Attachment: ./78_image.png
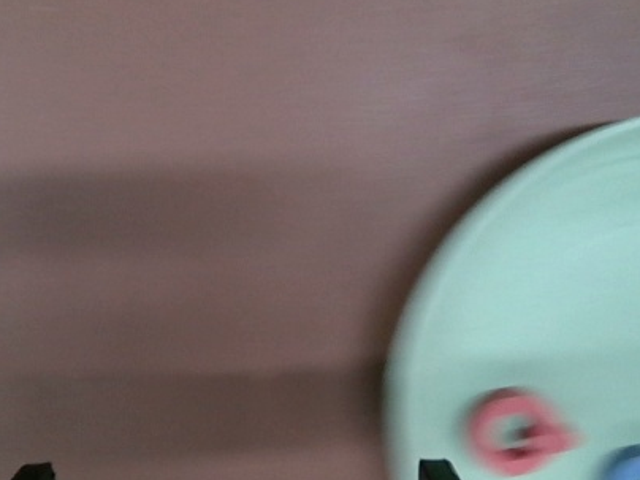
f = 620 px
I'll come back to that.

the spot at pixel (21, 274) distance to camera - 225 millimetres.
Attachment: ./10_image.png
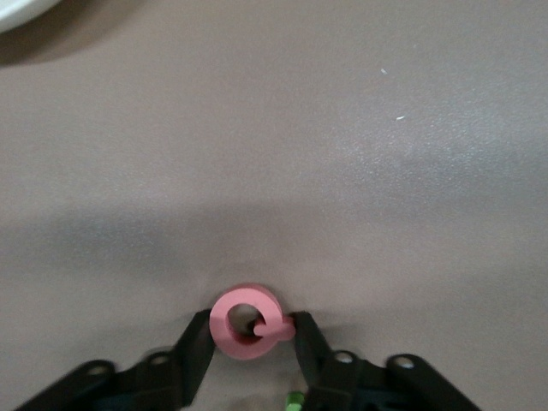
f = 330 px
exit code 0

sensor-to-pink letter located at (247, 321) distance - 155 millimetres.
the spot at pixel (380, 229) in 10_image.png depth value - 151 millimetres.
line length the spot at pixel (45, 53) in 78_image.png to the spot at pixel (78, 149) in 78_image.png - 36 millimetres.
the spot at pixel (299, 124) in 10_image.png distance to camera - 151 millimetres.
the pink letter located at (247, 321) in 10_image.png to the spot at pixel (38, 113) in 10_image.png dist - 140 millimetres.
